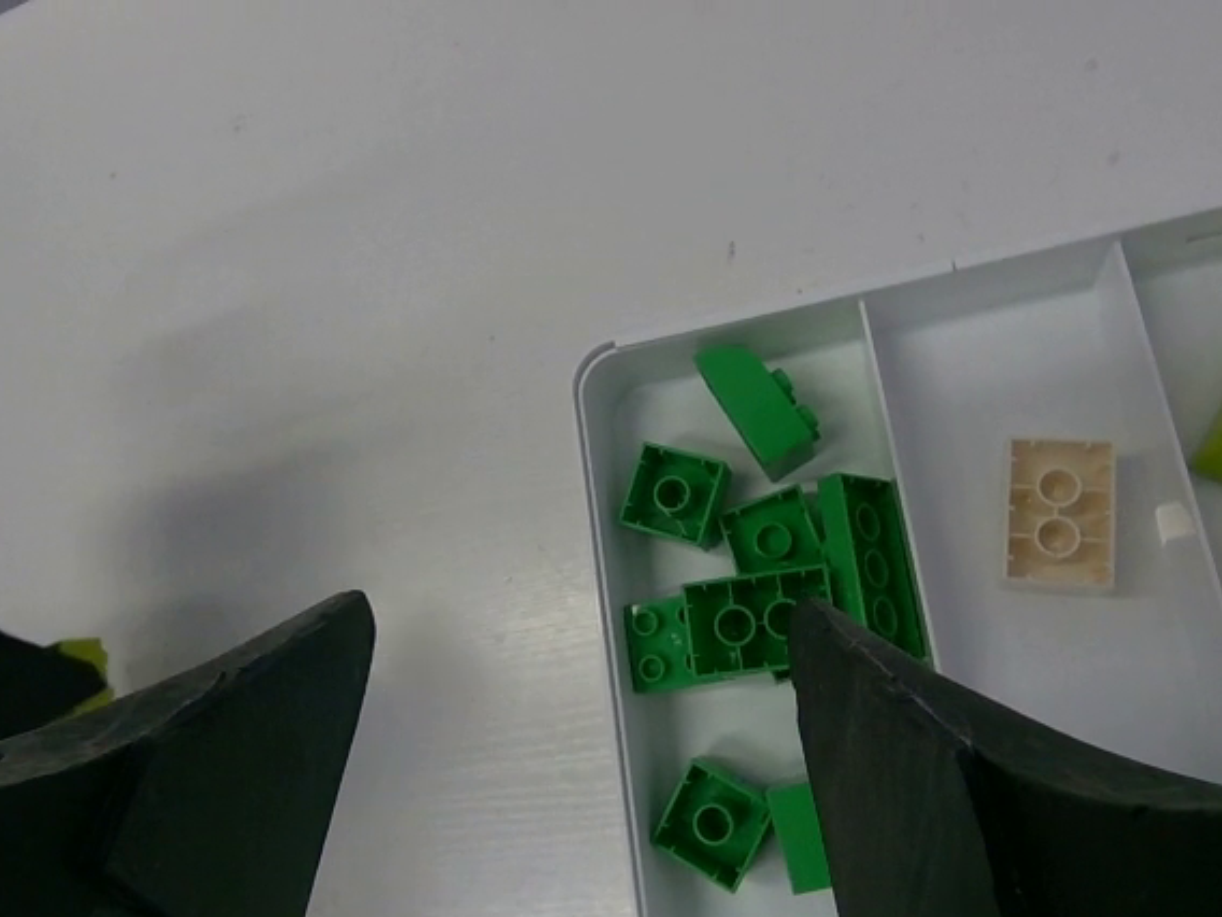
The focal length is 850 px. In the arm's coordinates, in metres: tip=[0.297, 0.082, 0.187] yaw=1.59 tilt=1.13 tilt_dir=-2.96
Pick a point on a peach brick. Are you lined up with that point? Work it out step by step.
Peach brick: at (1059, 511)
Spot straight below the gripper: (729, 659)
Gap right in the image ≈ 0.105 m
Gap up in the image ≈ 0.045 m
Image right, in the arm's axes = (cos(yaw), sin(yaw)) = (cos(1.59), sin(1.59)) = (-0.019, 1.000)
Image up, in the arm's axes = (-sin(yaw), cos(yaw)) = (-1.000, -0.019)
Move = gap right * image right + gap up * image up = 0.105 * (-0.019, 1.000) + 0.045 * (-1.000, -0.019) = (-0.047, 0.104) m
New position = tip + move = (0.297, 0.082) + (-0.047, 0.104) = (0.250, 0.186) m
Length of the move = sqrt((-0.047)^2 + 0.104^2) = 0.114 m
Lined up (within 0.02 m)? 0.114 >= 0.02, so no
